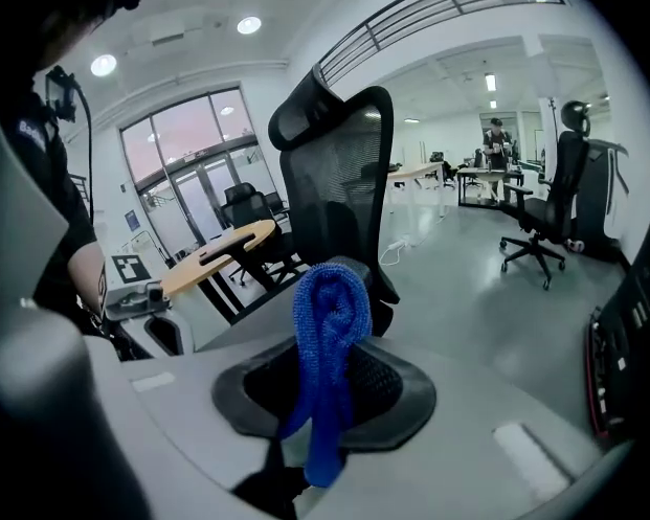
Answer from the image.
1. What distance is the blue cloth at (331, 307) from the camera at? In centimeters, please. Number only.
9.5
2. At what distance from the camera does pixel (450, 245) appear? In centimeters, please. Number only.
135.0
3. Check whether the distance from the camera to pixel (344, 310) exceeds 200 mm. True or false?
false
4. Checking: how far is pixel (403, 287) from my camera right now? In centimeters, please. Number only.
115.1
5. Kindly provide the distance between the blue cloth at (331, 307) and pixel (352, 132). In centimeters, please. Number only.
40.3
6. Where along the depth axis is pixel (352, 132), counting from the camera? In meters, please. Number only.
0.312
